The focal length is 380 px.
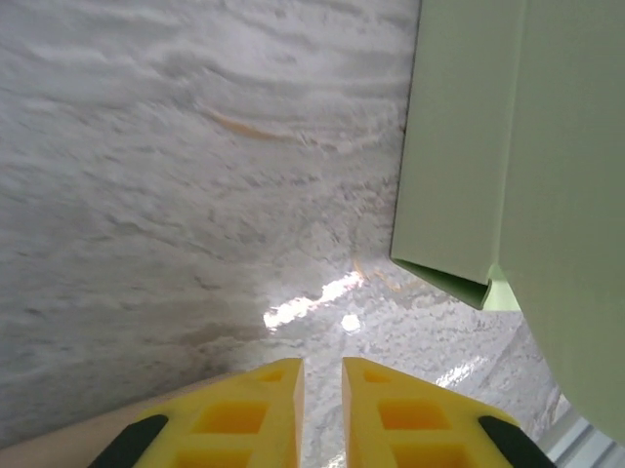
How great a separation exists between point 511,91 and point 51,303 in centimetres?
12.2

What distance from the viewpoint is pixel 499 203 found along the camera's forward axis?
0.10 metres

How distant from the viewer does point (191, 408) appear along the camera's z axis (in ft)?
0.22

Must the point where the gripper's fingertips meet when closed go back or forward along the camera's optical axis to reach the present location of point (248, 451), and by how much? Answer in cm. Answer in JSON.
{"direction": "back", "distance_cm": 3.7}

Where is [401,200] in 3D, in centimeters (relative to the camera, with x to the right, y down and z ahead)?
(2.9, -1.2, 13.1)

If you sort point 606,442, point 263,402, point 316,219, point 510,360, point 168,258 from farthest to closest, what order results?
1. point 606,442
2. point 510,360
3. point 316,219
4. point 168,258
5. point 263,402

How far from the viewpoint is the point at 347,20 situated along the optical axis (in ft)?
0.38

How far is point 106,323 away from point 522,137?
0.362ft

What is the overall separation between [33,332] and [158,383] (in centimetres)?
3.1

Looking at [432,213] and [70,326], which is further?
[432,213]

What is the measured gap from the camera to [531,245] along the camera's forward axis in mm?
90

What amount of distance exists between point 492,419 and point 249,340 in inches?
2.66

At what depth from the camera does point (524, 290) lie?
9.2cm

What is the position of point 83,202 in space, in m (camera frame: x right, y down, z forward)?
(-0.053, -0.007, 0.086)

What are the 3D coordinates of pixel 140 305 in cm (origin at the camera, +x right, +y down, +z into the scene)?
(-4.4, 1.8, 9.4)

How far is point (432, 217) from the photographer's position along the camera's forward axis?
0.12 metres

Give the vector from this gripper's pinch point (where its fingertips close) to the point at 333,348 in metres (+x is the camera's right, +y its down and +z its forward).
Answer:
(0.004, 0.002, 0.031)

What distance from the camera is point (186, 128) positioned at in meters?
0.10

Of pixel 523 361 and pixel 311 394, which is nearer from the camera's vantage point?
pixel 311 394

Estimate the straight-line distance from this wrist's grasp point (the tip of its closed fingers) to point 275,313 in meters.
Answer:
0.03

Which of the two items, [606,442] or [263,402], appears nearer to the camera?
[263,402]

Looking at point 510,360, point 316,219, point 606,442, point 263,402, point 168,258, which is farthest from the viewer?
point 606,442

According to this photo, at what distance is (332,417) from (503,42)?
0.12 metres

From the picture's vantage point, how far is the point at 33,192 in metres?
0.08

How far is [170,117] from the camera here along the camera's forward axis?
9.4 centimetres

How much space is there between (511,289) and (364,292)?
4.7 cm

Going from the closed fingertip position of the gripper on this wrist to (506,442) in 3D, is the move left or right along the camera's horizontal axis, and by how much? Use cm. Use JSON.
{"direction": "right", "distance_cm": 2.6}
